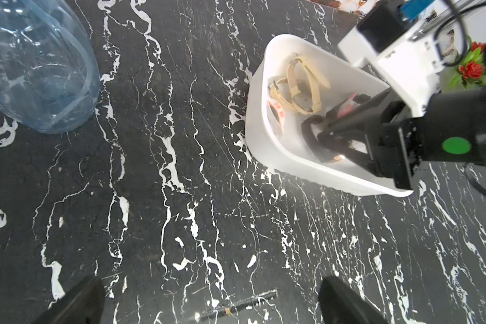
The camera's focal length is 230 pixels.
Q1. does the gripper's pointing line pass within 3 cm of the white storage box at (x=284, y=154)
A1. no

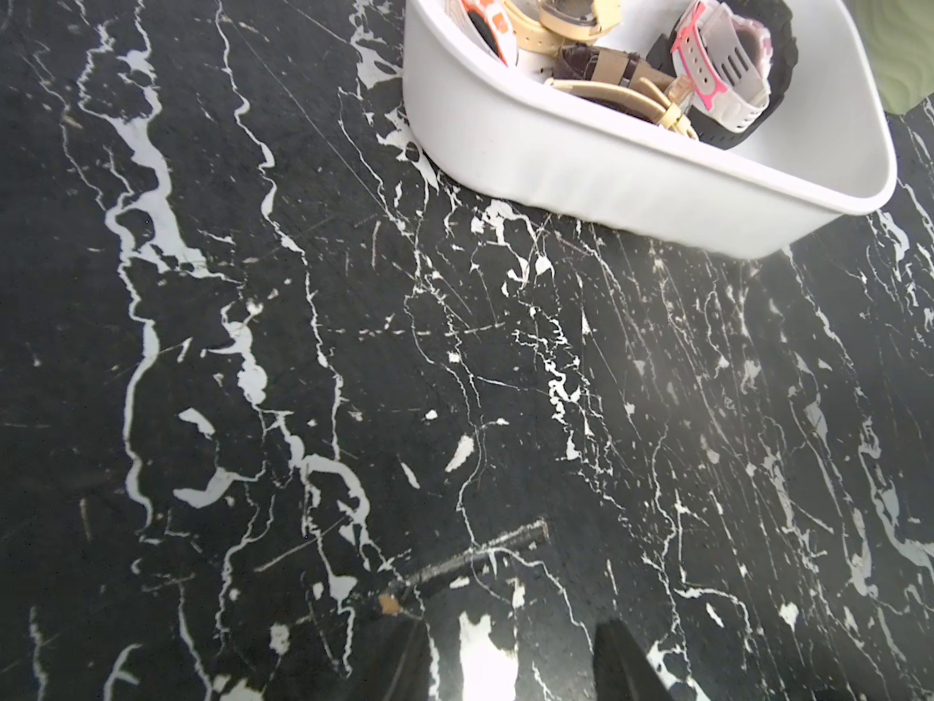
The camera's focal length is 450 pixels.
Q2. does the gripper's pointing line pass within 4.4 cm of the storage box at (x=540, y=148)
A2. no

